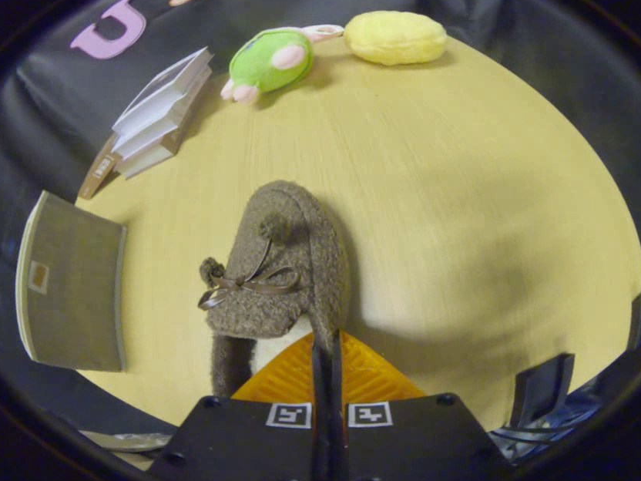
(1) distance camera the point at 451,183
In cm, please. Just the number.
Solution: 21.8
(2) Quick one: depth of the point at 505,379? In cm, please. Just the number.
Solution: 14.0
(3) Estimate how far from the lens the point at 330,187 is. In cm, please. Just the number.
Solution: 25.4
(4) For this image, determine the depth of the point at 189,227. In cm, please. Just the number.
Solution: 29.7
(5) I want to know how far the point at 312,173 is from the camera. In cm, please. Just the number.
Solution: 26.8
